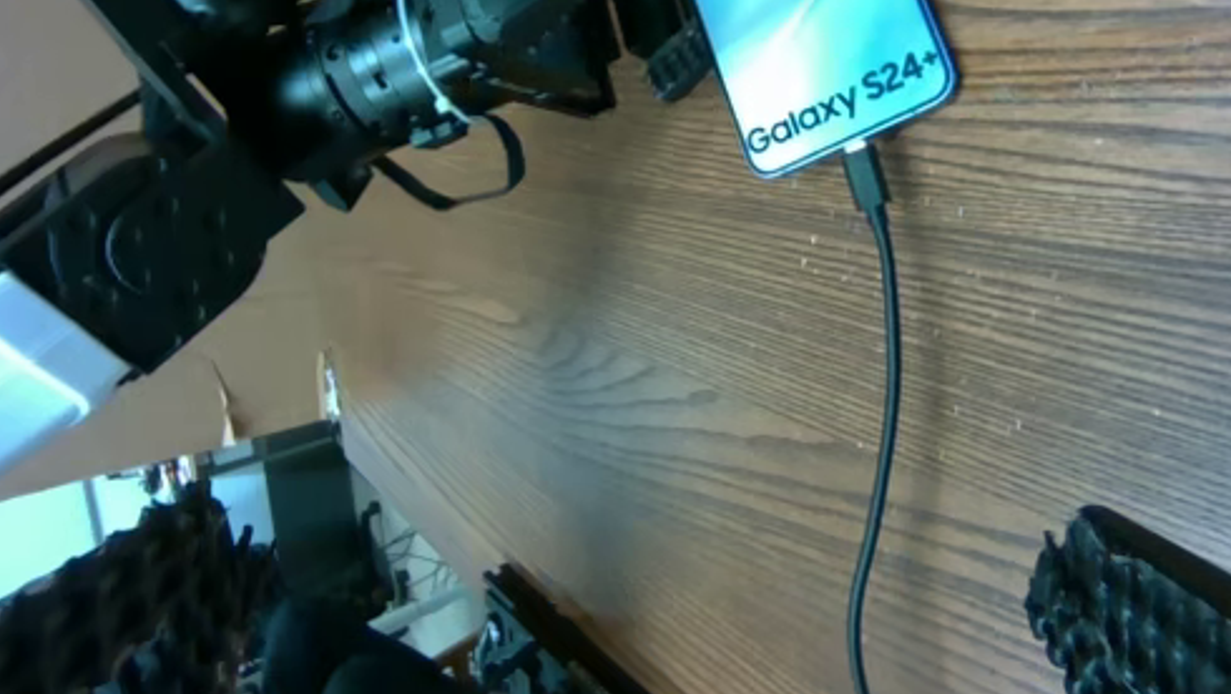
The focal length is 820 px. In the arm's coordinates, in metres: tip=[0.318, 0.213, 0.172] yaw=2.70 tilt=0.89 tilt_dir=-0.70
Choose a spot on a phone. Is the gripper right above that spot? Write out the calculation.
Phone: at (832, 56)
Where the gripper would land: (1212, 279)
Error right in the picture: about -0.121 m
Error up in the picture: about 0.055 m
Picture right, in the arm's axes = (cos(yaw), sin(yaw)) = (cos(2.70), sin(2.70)) = (-0.904, 0.427)
Picture up, in the arm's axes = (-sin(yaw), cos(yaw)) = (-0.427, -0.904)
Move = error right * picture right + error up * picture up = -0.121 * (-0.904, 0.427) + 0.055 * (-0.427, -0.904) = (0.086, -0.101) m
Goal = tip + move = (0.318, 0.213) + (0.086, -0.101) = (0.404, 0.112) m
Length of the move = sqrt(0.086^2 + (-0.101)^2) = 0.133 m
Lined up (within 0.02 m)? 0.133 >= 0.02, so no
